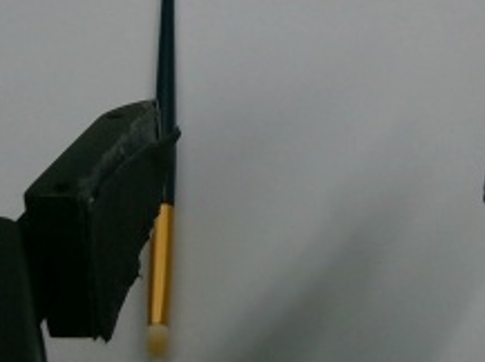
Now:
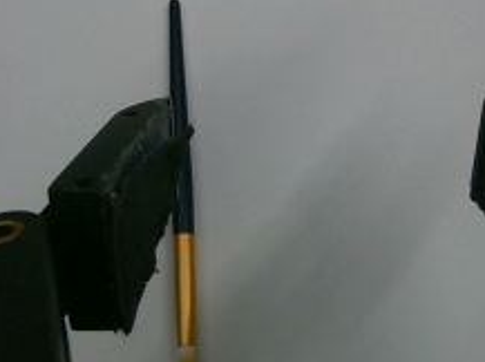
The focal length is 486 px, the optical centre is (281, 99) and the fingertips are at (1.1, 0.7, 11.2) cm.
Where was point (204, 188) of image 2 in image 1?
[190, 182]
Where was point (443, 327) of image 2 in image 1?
[451, 330]
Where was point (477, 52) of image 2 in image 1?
[482, 52]
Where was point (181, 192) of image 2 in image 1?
[167, 192]
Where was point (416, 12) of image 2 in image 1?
[419, 9]
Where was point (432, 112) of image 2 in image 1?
[437, 111]
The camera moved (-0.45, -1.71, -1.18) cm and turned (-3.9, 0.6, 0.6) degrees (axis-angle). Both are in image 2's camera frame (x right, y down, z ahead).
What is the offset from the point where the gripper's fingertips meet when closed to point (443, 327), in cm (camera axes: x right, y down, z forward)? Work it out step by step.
In image 1: (451, 330)
Lens distortion: small
Corrected for the turn = (451, 330) rotated by (3.9, -0.6, -0.6) degrees = (443, 288)
Parallax in y = 288 - 327 = -39 px
Pixels from centre = 288 - 99 = 189 px
Depth = (focal length · move down - pixels from centre · move ahead) / parallax = (486 · (-1.71) - 189 · (-1.18)) / (-39) = (-831.06 - (-223.02)) / (-39) = -608.04 / (-39) = 15.6 cm
Right of the camera = (x - centre x) · depth / focal length = (443 - 281) · 15.6 / 486 = 5.2 cm
Down from the camera = (y - centre y) · depth / focal length = (327 - 99) · 15.6 / 486 = 7.3 cm
From the fingertips = (right, down, depth) - fingertips = (5.2, 7.3, 15.6) - (1.1, 0.7, 11.2) = (4.1, 6.6, 4.4) cm
Is that point where the fingertips would close? no
